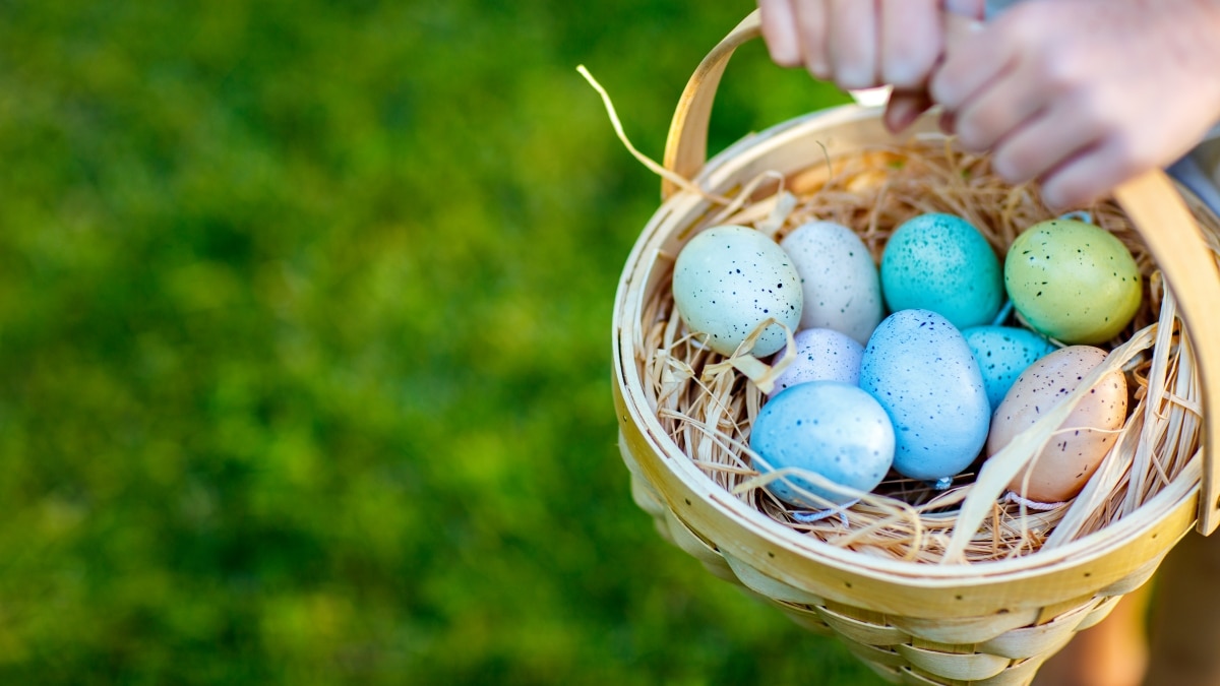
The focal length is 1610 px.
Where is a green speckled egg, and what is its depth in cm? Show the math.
Position in the image: (1073, 281)
Edge pixels: (1009, 249), (1135, 313)
Span in pixels = sqrt((1135 - 1009)^2 + (313 - 249)^2) = 141 px
Real span ≈ 5.1 cm
Distance from the camera = focal length * real span / span in pixels = 1610 * 5.1 / 141 = 58.2 cm
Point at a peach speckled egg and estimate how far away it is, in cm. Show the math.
Position in the image: (1072, 433)
Edge pixels: (1033, 499), (1090, 346)
Span in pixels = sqrt((1090 - 1033)^2 + (499 - 346)^2) = 163 px
Real span ≈ 5.7 cm
Distance from the camera = focal length * real span / span in pixels = 1610 * 5.7 / 163 = 56.3 cm
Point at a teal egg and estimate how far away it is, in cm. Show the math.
Position in the image: (824, 441)
Edge pixels: (750, 441), (893, 441)
Span in pixels = 893 - 750 = 143 px
Real span ≈ 4.9 cm
Distance from the camera = focal length * real span / span in pixels = 1610 * 4.9 / 143 = 55.2 cm
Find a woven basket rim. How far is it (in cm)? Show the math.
Position in the image: (807, 544)
Edge pixels: (627, 265), (1061, 568)
Span in pixels = sqrt((1061 - 627)^2 + (568 - 265)^2) = 529 px
Real span ≈ 16.6 cm
Distance from the camera = focal length * real span / span in pixels = 1610 * 16.6 / 529 = 50.5 cm
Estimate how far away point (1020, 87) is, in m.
0.465
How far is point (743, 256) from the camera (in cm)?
59.6
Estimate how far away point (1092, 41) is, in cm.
45.8
